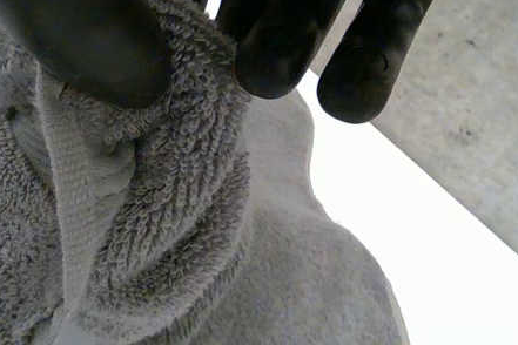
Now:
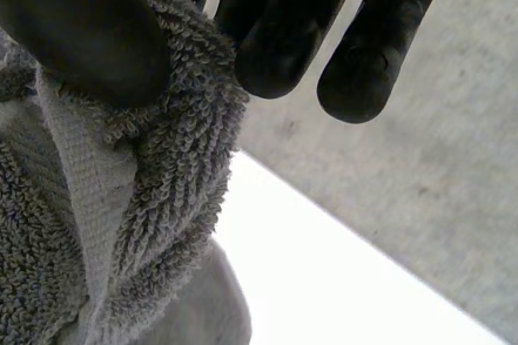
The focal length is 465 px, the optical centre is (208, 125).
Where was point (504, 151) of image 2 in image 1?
out of view
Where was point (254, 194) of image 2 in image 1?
[419, 205]
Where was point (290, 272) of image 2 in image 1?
[462, 304]
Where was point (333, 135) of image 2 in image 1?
out of view
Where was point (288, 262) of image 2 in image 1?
[458, 290]
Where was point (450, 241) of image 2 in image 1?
out of view
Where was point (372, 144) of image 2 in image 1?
out of view
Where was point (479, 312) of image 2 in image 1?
out of view
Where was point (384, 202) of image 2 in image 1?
out of view
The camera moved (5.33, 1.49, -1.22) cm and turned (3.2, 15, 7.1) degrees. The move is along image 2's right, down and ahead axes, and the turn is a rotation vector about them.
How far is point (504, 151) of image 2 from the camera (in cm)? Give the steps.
Match in image 1: out of view, so can't triangulate
Depth by eye ≈ 59.1 cm
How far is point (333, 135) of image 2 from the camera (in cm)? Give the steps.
Match in image 1: out of view, so can't triangulate
Depth by eye ≈ 66.9 cm
